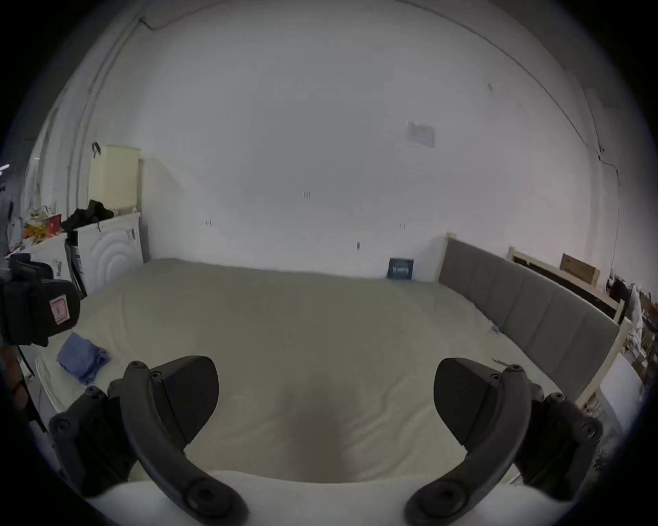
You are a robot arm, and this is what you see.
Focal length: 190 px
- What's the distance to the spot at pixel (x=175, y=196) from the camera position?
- The camera is 102.4 cm from the spot at pixel (x=175, y=196).
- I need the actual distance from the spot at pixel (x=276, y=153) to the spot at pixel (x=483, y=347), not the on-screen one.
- 137.2 cm
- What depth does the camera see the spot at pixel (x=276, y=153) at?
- 100.0 cm or so.
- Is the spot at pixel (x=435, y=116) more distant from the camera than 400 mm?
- yes
